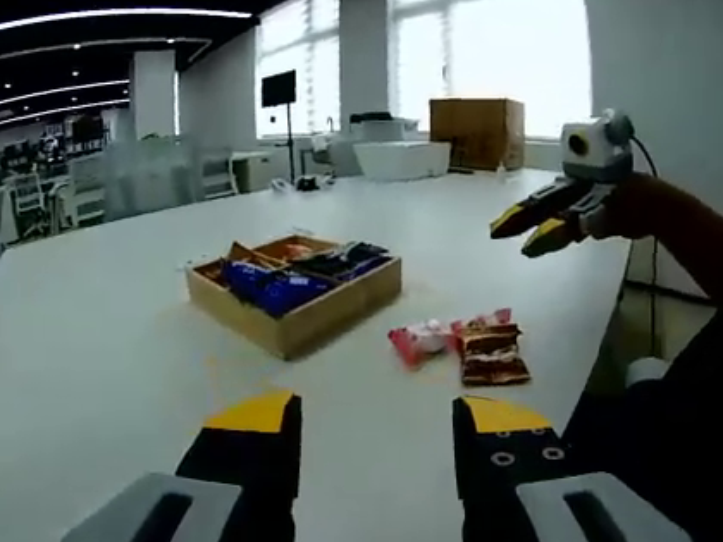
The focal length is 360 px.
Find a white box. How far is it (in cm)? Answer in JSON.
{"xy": [383, 160], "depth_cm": 146.4}
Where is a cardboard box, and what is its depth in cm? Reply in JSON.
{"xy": [482, 129], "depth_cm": 178.3}
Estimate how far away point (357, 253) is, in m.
0.430
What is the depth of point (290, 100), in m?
3.453
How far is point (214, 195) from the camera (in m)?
3.143
